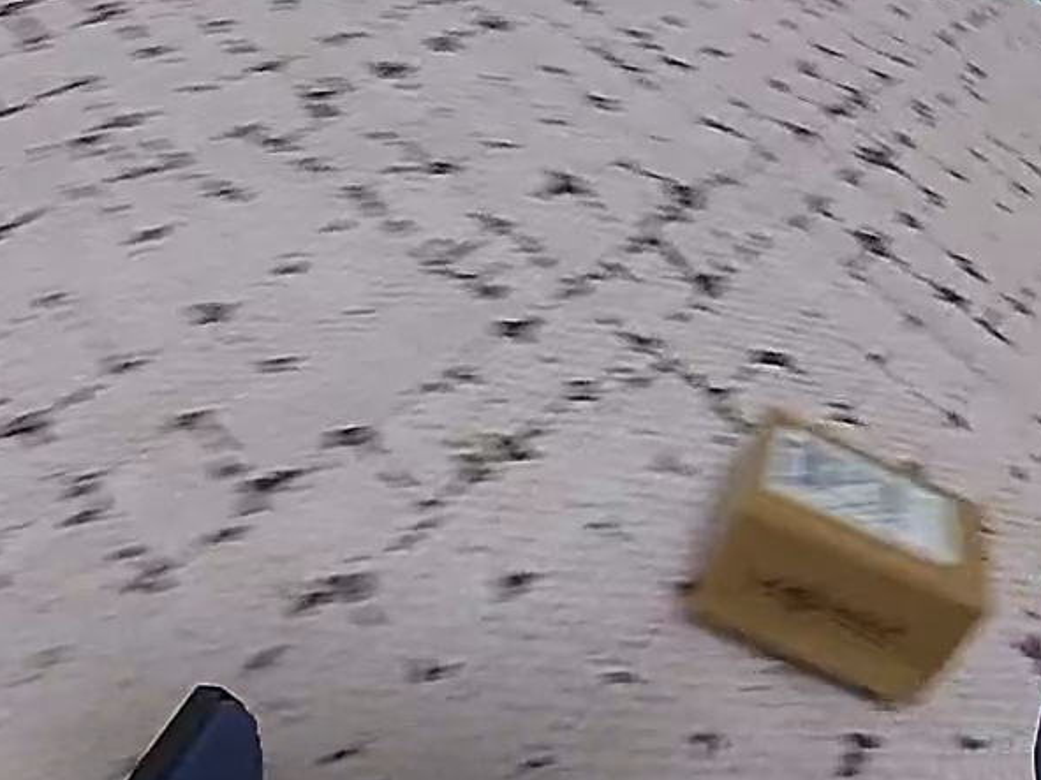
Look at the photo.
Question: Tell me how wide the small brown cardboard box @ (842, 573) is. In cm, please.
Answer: about 4.8 cm

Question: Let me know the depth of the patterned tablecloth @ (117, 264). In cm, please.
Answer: about 19.2 cm

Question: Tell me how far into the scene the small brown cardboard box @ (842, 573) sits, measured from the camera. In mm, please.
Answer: about 171 mm

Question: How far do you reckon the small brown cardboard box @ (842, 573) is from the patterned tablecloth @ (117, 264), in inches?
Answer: about 5.8 in

